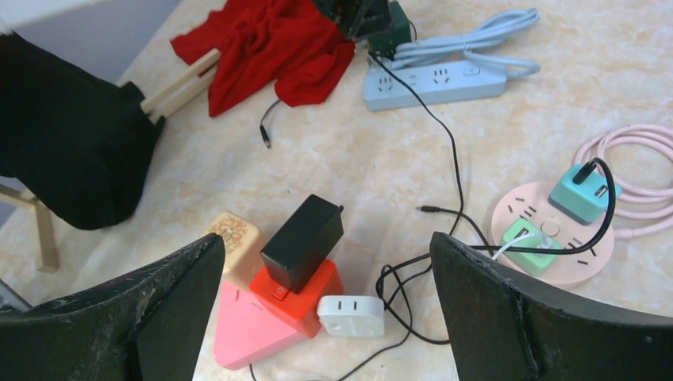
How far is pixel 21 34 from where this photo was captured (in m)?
0.571

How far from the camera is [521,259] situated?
282 millimetres

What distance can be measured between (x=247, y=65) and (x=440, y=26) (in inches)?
11.54

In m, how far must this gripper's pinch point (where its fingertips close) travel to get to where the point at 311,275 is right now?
0.155

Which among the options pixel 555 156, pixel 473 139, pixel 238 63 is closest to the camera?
pixel 555 156

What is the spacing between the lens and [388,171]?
0.423 meters

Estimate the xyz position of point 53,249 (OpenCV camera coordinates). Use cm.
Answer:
(-43.5, 8.7, 52.0)

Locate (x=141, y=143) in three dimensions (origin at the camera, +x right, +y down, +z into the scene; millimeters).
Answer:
(-312, -79, 545)

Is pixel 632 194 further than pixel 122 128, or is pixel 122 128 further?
pixel 122 128

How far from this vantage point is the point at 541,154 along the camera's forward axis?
378mm

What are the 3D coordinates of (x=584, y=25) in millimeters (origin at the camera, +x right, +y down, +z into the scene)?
(318, -214, 435)

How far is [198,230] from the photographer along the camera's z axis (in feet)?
1.525

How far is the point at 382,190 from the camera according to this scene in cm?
41.4

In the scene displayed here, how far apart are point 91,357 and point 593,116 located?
0.474 m

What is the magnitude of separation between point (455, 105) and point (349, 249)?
228mm

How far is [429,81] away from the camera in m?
0.429

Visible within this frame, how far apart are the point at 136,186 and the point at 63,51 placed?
13.28 inches

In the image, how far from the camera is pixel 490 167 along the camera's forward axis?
0.388 metres

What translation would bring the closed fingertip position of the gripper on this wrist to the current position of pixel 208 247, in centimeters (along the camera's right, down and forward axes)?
(-4.5, 0.0, -1.8)

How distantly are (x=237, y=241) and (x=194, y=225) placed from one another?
0.566ft

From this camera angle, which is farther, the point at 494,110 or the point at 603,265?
the point at 494,110

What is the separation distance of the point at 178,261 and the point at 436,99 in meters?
0.398

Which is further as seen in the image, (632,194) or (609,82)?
(609,82)

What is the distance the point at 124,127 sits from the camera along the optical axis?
522 millimetres

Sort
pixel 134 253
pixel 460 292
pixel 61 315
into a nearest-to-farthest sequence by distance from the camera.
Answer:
pixel 61 315 → pixel 460 292 → pixel 134 253

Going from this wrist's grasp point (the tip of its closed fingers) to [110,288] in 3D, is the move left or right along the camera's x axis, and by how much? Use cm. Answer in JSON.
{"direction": "left", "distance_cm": 5.5}

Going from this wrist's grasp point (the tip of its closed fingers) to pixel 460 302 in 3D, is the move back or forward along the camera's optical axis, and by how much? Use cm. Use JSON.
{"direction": "back", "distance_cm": 3.5}
